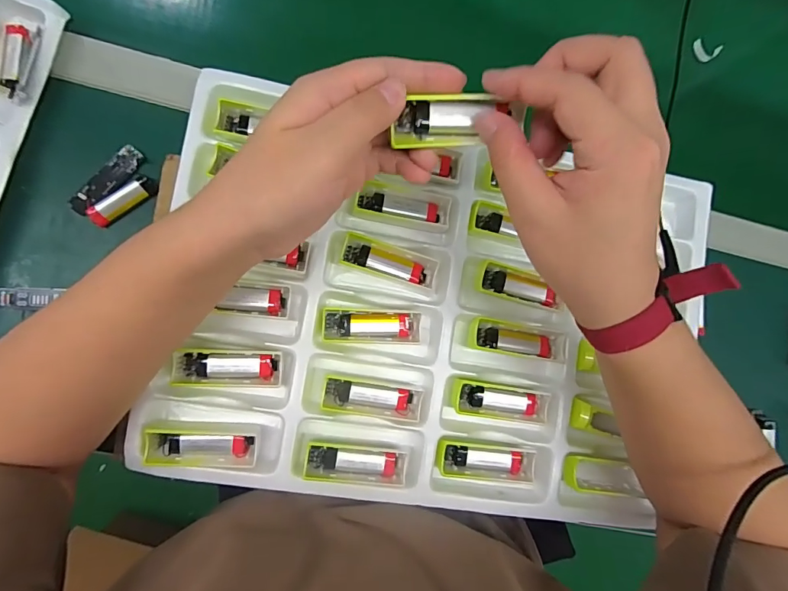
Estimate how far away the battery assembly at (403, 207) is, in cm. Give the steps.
Edges: (357, 198), (440, 215)
Real size ≈ 7.1 cm
Size in pixels = √((440 - 357)² + (215 - 198)²) = 85 px
Focal length ≈ 430 px
Depth = focal length × real size / size in pixels = 430 × 7.1 / 85 = 35.9 cm
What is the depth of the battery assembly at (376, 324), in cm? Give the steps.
Edges: (323, 324), (417, 327)
Real size ≈ 7.6 cm
Size in pixels = √((417 - 323)² + (327 - 324)²) = 94 px
Depth = focal length × real size / size in pixels = 430 × 7.6 / 94 = 34.8 cm
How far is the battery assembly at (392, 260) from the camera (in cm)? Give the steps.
Edges: (343, 246), (433, 274)
Real size ≈ 7.8 cm
Size in pixels = √((433 - 343)² + (274 - 246)²) = 94 px
Depth = focal length × real size / size in pixels = 430 × 7.8 / 94 = 35.7 cm
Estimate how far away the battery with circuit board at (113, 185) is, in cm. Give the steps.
Edges: (79, 214), (142, 153)
Real size ≈ 7.3 cm
Size in pixels = √((142 - 79)² + (214 - 153)²) = 88 px
Depth = focal length × real size / size in pixels = 430 × 7.3 / 88 = 35.7 cm
